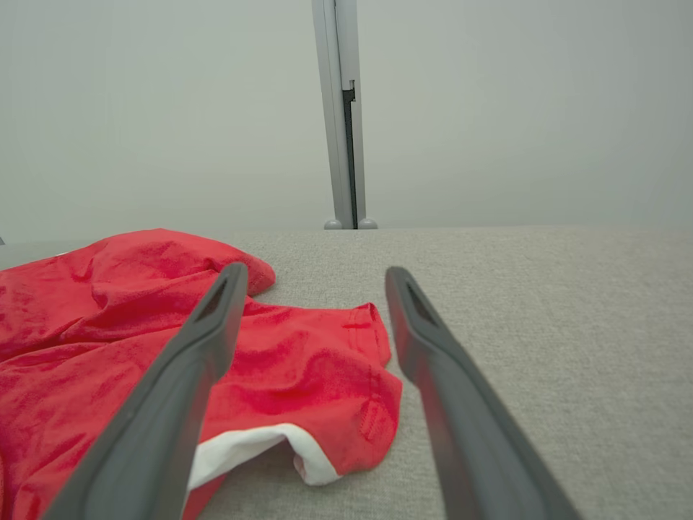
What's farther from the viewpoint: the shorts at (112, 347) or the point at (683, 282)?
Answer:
point at (683, 282)
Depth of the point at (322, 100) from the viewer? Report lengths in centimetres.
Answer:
60.9
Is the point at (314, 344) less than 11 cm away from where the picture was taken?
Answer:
No
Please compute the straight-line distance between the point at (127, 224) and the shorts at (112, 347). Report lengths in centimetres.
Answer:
69.6
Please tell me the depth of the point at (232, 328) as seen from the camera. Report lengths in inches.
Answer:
3.4
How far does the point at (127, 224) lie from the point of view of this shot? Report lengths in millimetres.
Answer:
798
